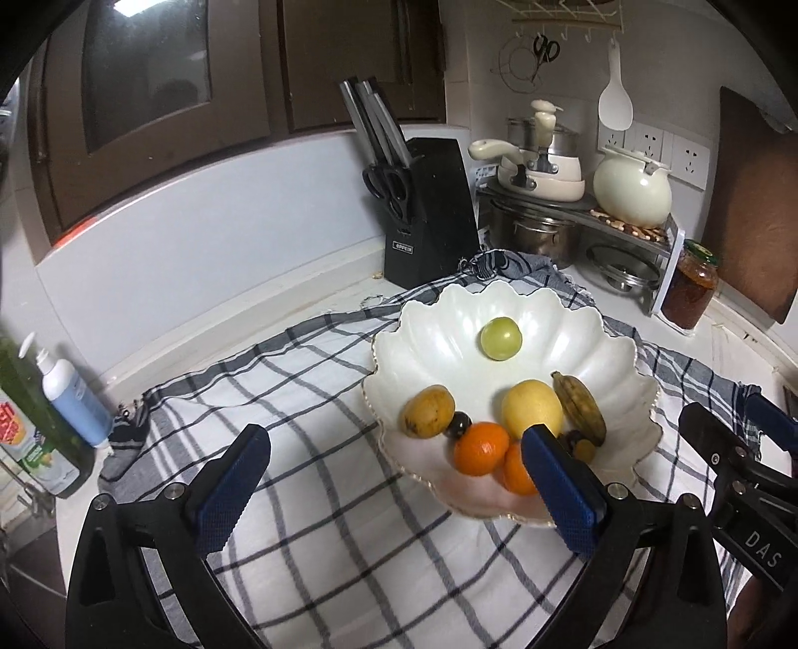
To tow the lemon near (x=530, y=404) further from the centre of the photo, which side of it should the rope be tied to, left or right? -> Right.
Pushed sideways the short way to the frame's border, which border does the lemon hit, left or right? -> Right.
